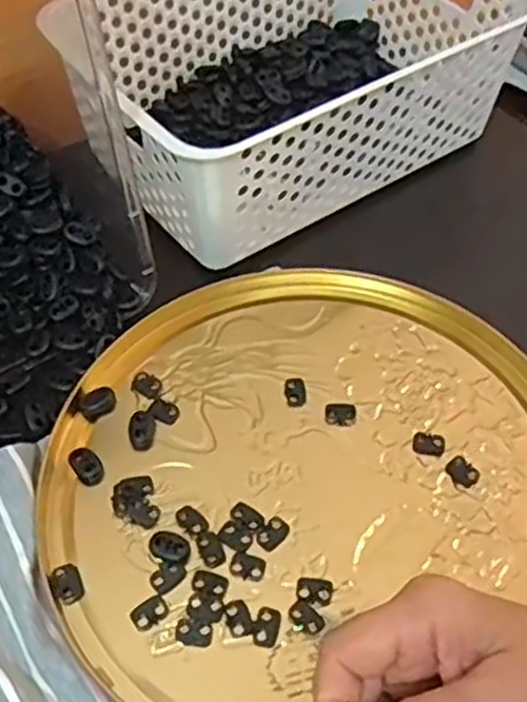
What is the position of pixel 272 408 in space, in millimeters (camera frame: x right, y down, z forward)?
(5, 34, 464)

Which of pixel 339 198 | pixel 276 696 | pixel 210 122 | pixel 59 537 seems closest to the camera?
pixel 276 696

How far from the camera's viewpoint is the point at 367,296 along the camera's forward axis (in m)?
0.515

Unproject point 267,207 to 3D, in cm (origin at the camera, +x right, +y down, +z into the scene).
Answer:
(0.2, -9.4, 51.2)

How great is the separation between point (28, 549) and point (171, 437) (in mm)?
99

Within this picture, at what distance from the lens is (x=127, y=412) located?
0.458 m

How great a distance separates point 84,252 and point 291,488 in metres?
0.206

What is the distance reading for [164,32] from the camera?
0.607 metres

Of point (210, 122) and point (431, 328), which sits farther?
point (210, 122)

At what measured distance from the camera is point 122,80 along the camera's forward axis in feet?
2.005

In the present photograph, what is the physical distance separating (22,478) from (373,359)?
218 millimetres

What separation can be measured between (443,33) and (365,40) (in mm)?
75

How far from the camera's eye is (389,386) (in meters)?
0.474

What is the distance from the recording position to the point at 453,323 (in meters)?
0.498

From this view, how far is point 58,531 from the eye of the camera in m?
0.416

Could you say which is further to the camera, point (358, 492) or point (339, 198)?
point (339, 198)

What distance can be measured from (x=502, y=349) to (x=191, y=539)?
222 millimetres

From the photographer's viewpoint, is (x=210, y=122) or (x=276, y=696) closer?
(x=276, y=696)

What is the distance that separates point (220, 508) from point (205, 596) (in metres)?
0.049

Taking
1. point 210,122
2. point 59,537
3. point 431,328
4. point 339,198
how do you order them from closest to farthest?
1. point 59,537
2. point 431,328
3. point 339,198
4. point 210,122

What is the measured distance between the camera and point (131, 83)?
0.615 m

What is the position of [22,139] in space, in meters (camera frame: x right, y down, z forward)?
(-0.159, -0.140, 0.519)

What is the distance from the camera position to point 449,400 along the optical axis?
0.468 m
